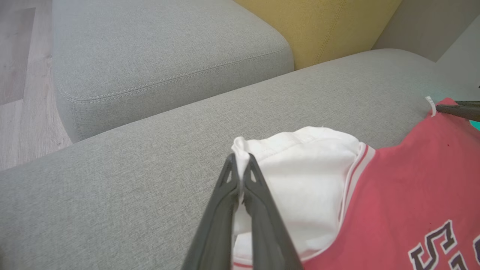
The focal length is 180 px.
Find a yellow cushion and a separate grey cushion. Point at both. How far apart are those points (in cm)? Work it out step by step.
Yellow cushion: at (318, 26), depth ≈ 46.9 cm
Separate grey cushion: at (168, 56), depth ≈ 36.1 cm
Difference across the image ≈ 37.0 cm
Depth difference = 46.9 - 36.1 = 10.8 cm
Total distance = sqrt(difference across the image^2 + depth difference^2) = sqrt(37.0^2 + 10.8^2) = 38.5 cm
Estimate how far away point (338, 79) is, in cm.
32.9
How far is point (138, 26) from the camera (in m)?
0.394
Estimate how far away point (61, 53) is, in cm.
35.4
